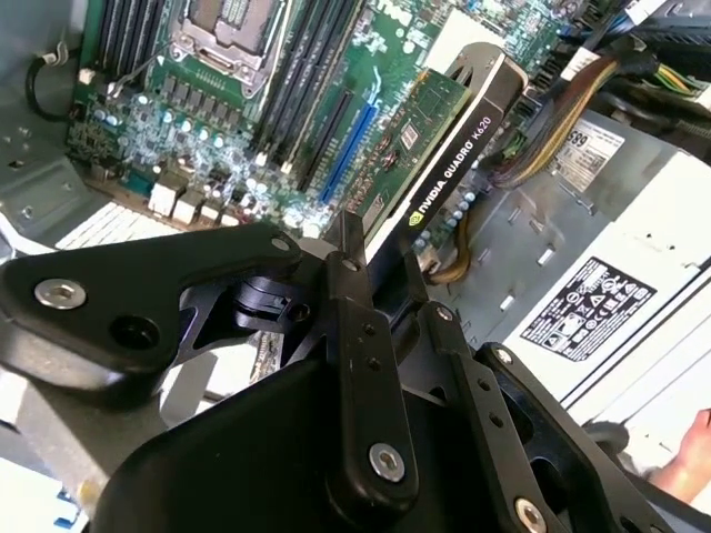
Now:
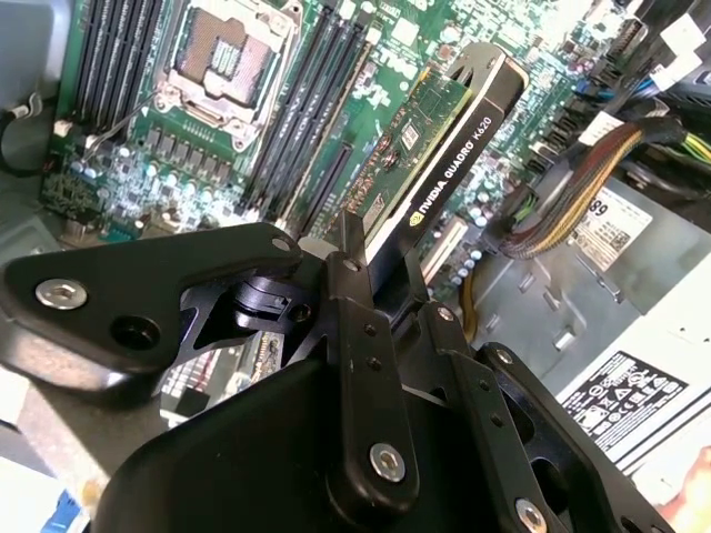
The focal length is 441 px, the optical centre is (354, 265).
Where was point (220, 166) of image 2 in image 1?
[231, 112]
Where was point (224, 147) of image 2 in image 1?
[234, 94]
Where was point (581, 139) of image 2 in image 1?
[562, 75]
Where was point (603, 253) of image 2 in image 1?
[582, 177]
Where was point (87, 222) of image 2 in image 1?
[109, 167]
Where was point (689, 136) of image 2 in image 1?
[661, 66]
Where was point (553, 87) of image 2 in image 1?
[539, 31]
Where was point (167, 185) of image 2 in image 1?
[181, 133]
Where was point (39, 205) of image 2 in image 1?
[66, 149]
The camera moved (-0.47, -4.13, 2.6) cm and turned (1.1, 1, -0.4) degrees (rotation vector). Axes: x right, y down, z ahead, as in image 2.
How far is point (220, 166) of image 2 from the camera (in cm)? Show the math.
Same point in image 1: (231, 112)
Lens distortion: small
Corrected for the turn = (231, 112) rotated by (-1.1, -1, 0.4) degrees = (225, 120)
Shift in y = 120 - 166 = -46 px
Pixels from centre = 120 - 265 = -145 px
Depth = (focal length · move down - pixels from centre · move ahead) / shift = (441 · (-4.13) - (-145) · 2.6) / (-46) = (-1821.33 - (-377)) / (-46) = -1444.33 / (-46) = 31.4 cm
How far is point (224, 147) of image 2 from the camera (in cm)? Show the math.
Same point in image 1: (234, 94)
Lens distortion: small
Corrected for the turn = (234, 94) rotated by (-1.1, -1, 0.4) degrees = (228, 102)
Shift in y = 102 - 147 = -45 px
Pixels from centre = 102 - 265 = -163 px
Depth = (focal length · move down - pixels from centre · move ahead) / shift = (441 · (-4.13) - (-163) · 2.6) / (-45) = (-1821.33 - (-423.8)) / (-45) = -1397.53 / (-45) = 31.1 cm
